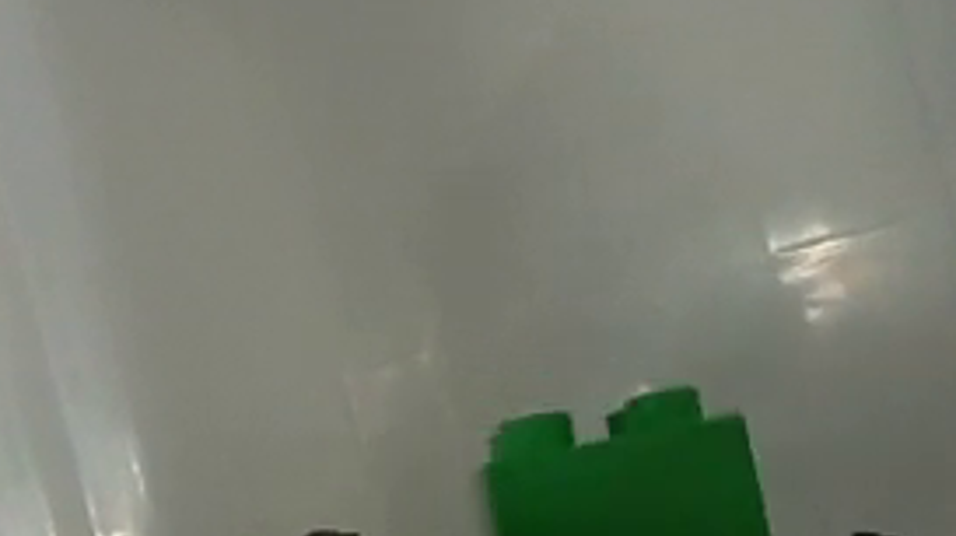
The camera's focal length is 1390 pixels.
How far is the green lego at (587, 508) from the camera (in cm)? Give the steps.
True size ≈ 3.7 cm
Edge pixels: (494, 527), (759, 474)
Size in the image = sqrt((759 - 494)^2 + (527 - 474)^2) = 270 px
Distance from the camera = focal length * true size / size in the image = 1390 * 3.7 / 270 = 19.0 cm
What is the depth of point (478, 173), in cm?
21.9
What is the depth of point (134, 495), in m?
0.15
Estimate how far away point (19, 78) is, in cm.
15.0
